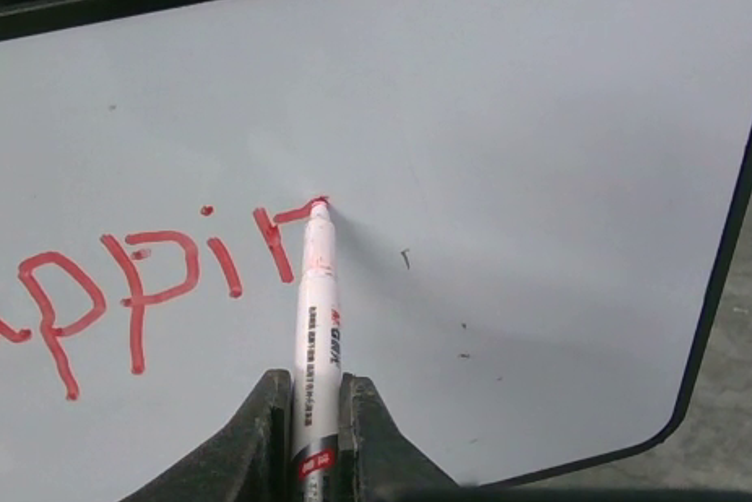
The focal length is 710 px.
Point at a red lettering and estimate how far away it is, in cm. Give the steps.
Pixel: (52, 332)
Edges: (41, 332), (106, 307)
Apparent span = √((106 - 41)² + (332 - 307)²) = 70 px
Physical span ≈ 2.0 cm
Distance = focal length · physical span / apparent span = 710 · 2.0 / 70 = 20.3 cm
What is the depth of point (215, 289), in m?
0.199
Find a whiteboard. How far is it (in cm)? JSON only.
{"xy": [507, 82], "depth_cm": 17.4}
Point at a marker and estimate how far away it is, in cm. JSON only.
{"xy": [311, 463], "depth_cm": 12.4}
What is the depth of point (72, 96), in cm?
15.8
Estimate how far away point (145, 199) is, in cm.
17.7
